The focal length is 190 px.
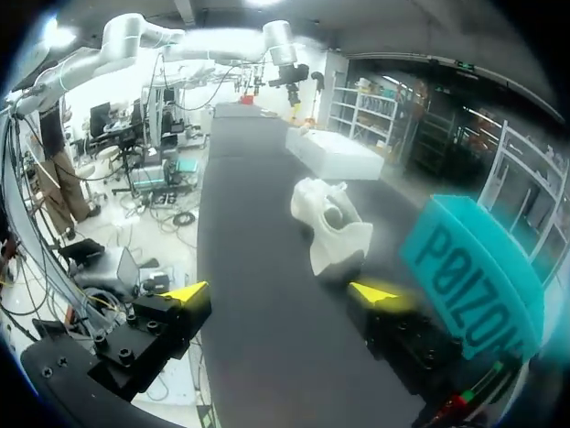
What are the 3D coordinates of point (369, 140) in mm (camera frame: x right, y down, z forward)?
(1854, -1611, 3754)

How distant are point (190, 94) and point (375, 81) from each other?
173.75 inches

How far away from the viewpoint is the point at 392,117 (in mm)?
2824

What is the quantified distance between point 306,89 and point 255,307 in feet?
17.055

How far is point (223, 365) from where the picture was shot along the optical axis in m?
0.175

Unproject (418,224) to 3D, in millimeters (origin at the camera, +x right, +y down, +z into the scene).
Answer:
(269, 21, 322)

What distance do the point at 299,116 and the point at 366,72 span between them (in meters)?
2.296

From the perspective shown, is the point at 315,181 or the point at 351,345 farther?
the point at 315,181

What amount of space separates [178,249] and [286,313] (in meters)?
1.256

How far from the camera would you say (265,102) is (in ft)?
13.453

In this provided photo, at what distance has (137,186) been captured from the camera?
1604 mm

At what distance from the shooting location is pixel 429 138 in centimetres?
309.8

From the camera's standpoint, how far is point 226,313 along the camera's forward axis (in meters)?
0.238

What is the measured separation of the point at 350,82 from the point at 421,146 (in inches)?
100.91

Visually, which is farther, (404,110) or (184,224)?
(404,110)

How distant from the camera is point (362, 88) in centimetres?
332.2

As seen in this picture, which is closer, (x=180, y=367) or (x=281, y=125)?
(x=180, y=367)

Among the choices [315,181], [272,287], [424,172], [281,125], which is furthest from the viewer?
[424,172]

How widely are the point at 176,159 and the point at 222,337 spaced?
2497 mm

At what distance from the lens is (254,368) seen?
0.179 metres

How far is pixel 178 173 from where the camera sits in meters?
1.961

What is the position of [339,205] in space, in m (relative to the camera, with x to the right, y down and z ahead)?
(0.103, -0.016, 0.355)

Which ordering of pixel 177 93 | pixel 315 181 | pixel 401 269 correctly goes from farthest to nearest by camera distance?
1. pixel 177 93
2. pixel 315 181
3. pixel 401 269
